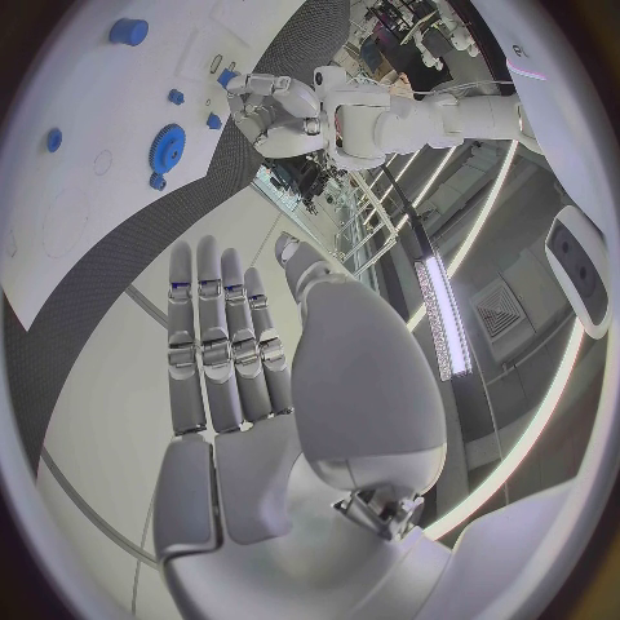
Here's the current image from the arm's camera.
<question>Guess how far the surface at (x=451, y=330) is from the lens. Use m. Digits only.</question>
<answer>0.437</answer>
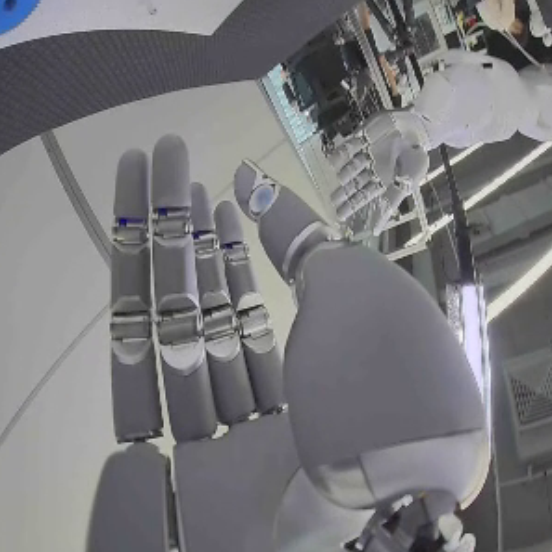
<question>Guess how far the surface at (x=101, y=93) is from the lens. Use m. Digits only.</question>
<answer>0.258</answer>
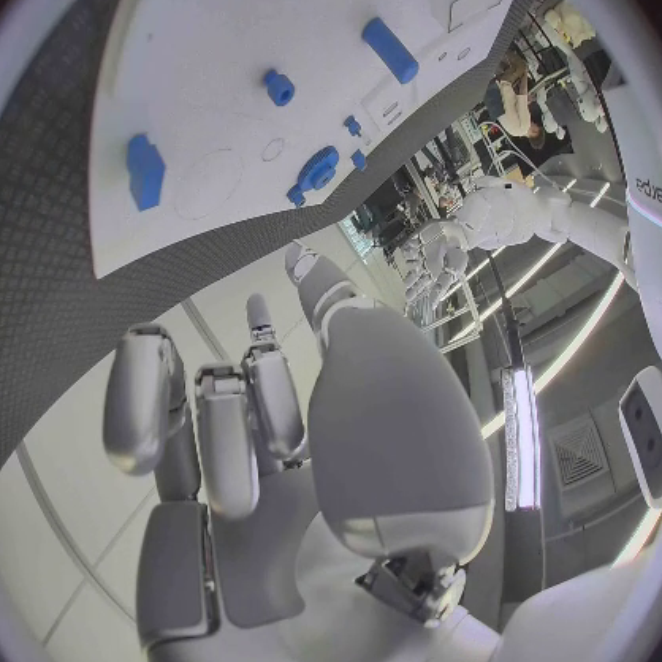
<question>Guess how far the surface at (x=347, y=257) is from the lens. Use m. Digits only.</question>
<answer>1.464</answer>
